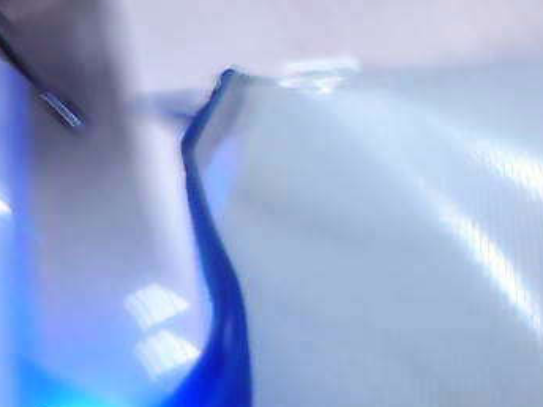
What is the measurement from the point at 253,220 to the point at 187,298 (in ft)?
0.165

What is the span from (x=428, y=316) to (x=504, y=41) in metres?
0.139

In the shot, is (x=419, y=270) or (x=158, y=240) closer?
(x=419, y=270)

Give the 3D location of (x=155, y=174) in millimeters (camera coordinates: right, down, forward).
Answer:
(-62, -16, 390)

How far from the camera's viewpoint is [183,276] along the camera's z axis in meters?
0.353

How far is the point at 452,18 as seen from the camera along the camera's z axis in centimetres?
35.4

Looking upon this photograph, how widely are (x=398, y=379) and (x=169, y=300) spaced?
0.123 m

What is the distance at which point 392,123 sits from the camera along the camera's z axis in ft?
1.115

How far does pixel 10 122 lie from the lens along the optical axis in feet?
1.531

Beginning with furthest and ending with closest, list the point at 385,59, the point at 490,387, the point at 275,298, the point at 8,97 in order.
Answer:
1. the point at 8,97
2. the point at 385,59
3. the point at 275,298
4. the point at 490,387

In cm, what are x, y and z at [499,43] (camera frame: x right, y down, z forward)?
(10.8, -7.6, 33.6)

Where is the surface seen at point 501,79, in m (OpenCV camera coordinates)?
(0.106, -0.057, 0.326)

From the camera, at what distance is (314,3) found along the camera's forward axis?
397mm

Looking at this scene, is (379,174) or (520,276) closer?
(520,276)

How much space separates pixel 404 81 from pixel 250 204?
0.096 metres

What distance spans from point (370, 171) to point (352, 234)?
0.107 ft

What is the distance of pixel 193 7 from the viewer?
1.432ft

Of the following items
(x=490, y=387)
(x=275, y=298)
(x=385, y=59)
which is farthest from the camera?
(x=385, y=59)

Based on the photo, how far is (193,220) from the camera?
35.8cm

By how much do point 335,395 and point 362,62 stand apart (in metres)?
0.170

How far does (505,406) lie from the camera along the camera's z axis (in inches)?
10.32

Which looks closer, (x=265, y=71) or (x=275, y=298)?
(x=275, y=298)

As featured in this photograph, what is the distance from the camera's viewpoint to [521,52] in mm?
328
